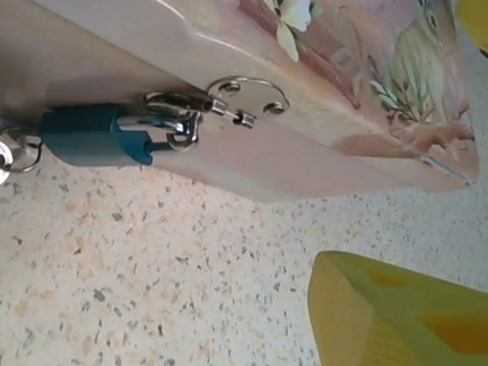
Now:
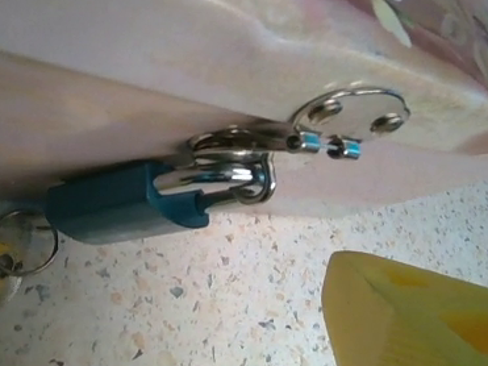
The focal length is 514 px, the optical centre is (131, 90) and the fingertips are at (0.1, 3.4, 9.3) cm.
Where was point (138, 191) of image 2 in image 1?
[106, 125]
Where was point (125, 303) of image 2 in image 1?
[75, 213]
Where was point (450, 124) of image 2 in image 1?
[322, 122]
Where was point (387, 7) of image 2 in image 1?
[289, 33]
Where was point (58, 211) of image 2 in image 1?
[48, 129]
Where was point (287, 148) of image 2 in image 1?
[204, 109]
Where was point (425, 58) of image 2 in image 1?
[306, 71]
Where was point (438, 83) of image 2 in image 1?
[311, 89]
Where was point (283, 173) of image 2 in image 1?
[207, 136]
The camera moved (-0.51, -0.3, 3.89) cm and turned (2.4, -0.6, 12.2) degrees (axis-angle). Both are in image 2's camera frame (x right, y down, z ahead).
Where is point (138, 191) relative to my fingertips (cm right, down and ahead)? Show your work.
In image 1: (106, 125)
Lens distortion: small
With the camera's turn undone = (106, 125) rotated by (-2.4, 0.6, -12.2) degrees = (122, 150)
Shift in y = 150 - 191 = -41 px
Pixels from centre = 150 - 90 = 60 px
Depth = (focal length × move down - pixels from centre × move ahead) / shift = (514 × (-0.3) - 60 × 3.89) / (-41) = (-154.2 - 233.4) / (-41) = -387.6 / (-41) = 9.5 cm
Right of the camera = (x - centre x) × depth / focal length = (138 - 131) × 9.5 / 514 = 0.1 cm
Down from the camera = (y - centre y) × depth / focal length = (191 - 90) × 9.5 / 514 = 1.9 cm
From the fingertips = (right, down, depth) - fingertips = (0.1, 1.9, 9.5) - (0.1, 3.4, 9.3) = (0.0, -1.5, 0.2) cm
Would the fingertips close on that exact spot? maybe
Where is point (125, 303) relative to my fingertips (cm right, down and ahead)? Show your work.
In image 1: (75, 213)
Lens distortion: small
With the camera's turn undone = (75, 213) rotated by (-2.4, 0.6, -12.2) degrees = (110, 244)
Shift in y = 244 - 303 = -59 px
Pixels from centre = 244 - 90 = 154 px
Depth = (focal length × move down - pixels from centre × move ahead) / shift = (514 × (-0.3) - 154 × 3.89) / (-59) = (-154.2 - 599.06) / (-59) = -753.26 / (-59) = 12.8 cm
Right of the camera = (x - centre x) × depth / focal length = (125 - 131) × 12.8 / 514 = -0.1 cm
Down from the camera = (y - centre y) × depth / focal length = (303 - 90) × 12.8 / 514 = 5.3 cm
From the fingertips = (right, down, depth) - fingertips = (-0.1, 5.3, 12.8) - (0.1, 3.4, 9.3) = (-0.2, 1.9, 3.5) cm
Would the fingertips close on that exact spot? no
